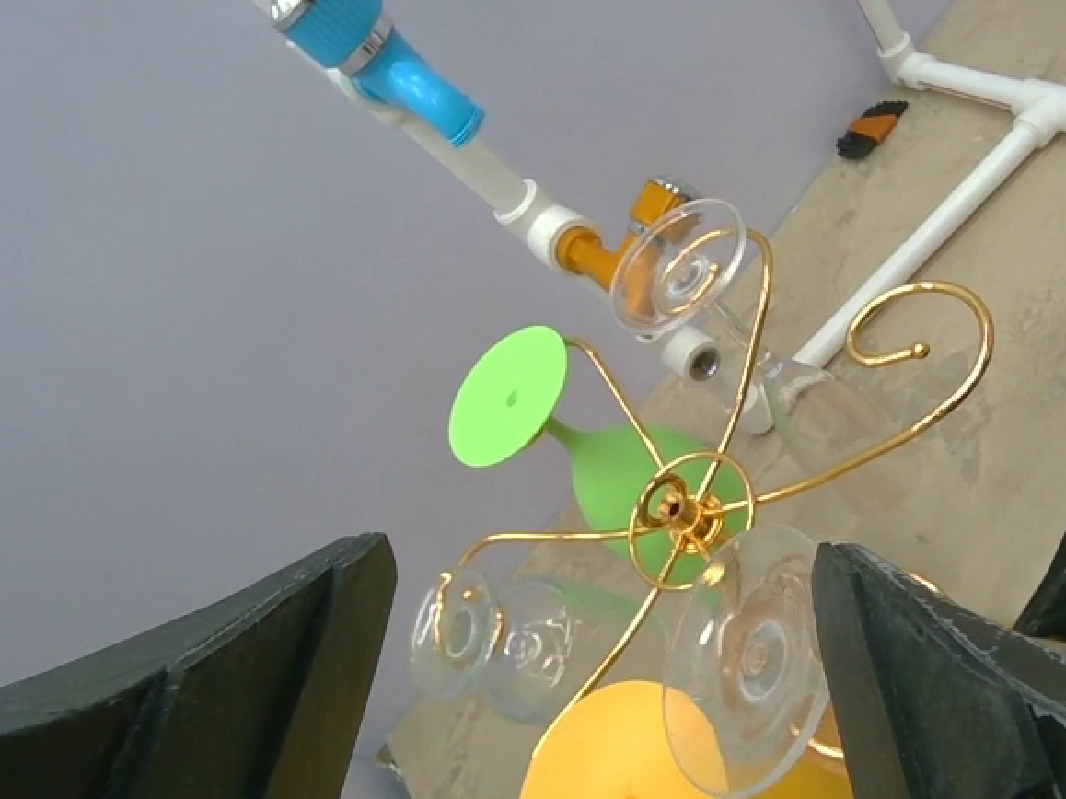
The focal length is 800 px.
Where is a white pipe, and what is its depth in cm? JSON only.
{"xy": [1022, 140], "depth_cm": 66.4}
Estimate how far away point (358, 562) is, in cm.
13.0
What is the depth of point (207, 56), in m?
0.521
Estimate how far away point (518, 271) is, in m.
0.697
